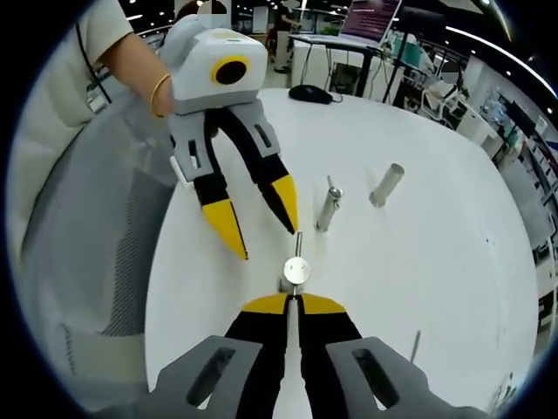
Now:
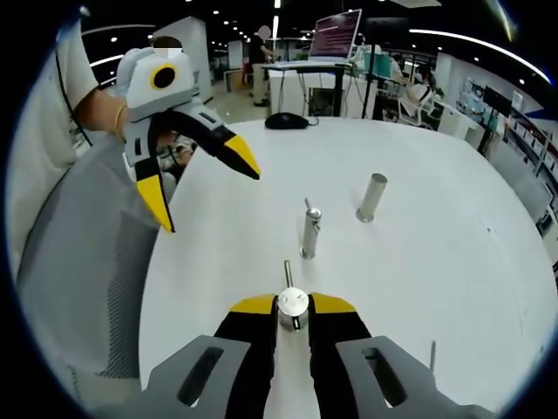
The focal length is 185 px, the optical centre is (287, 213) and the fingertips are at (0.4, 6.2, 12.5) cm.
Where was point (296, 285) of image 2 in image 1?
[303, 255]
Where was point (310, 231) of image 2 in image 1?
[329, 208]
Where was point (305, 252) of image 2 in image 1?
[319, 226]
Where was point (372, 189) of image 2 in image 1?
[388, 178]
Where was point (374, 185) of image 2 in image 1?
[391, 174]
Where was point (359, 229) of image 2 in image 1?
[370, 212]
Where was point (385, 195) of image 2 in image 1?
[400, 184]
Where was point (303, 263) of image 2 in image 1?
[315, 235]
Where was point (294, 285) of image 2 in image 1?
[301, 255]
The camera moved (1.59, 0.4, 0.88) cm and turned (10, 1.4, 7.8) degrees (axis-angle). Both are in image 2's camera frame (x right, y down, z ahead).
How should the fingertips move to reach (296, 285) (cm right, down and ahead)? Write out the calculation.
Same point in image 1: (303, 255)
Lens distortion: too large to triangulate
Estimated depth ≈ 17.3 cm
Right of the camera ≈ 0.8 cm
Down from the camera ≈ 7.1 cm
Offset = (right, down, depth) - fingertips = (0.8, 7.1, 17.3) - (0.4, 6.2, 12.5) = (0.4, 0.9, 4.8) cm
Between the fingers? no
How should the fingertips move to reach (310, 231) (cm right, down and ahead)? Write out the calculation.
Same point in image 1: (329, 208)
Lens distortion: small
Without the rotation = (329, 208) rotated by (-10, -1.4, -7.8) degrees = (326, 235)
Shift in x = 326 - 310 = 16 px
Pixels from centre = 326 - 287 = 39 px
Depth = (focal length * move right - pixels from centre * move ahead) / shift = (185 * 1.59 - 39 * 0.88) / 16 = (294.15 - 34.32) / 16 = 259.83 / 16 = 16.2 cm
Right of the camera = (x - centre x) * depth / focal length = (310 - 287) * 16.2 / 185 = 2.0 cm
Down from the camera = (y - centre y) * depth / focal length = (231 - 213) * 16.2 / 185 = 1.6 cm
Offset = (right, down, depth) - fingertips = (2.0, 1.6, 16.2) - (0.4, 6.2, 12.5) = (1.6, -4.6, 3.7) cm
Between the fingers? no
